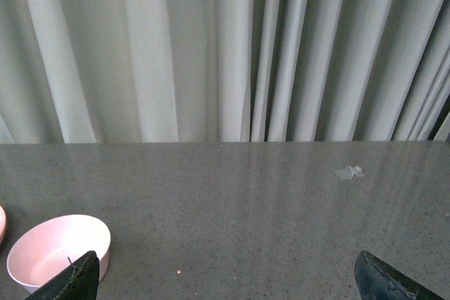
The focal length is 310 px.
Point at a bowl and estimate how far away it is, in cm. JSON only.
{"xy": [60, 240], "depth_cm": 41.2}
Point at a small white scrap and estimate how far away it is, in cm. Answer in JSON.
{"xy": [350, 171], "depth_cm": 60.0}
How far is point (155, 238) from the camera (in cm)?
44.1
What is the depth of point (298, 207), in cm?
50.0
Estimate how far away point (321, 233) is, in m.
0.447
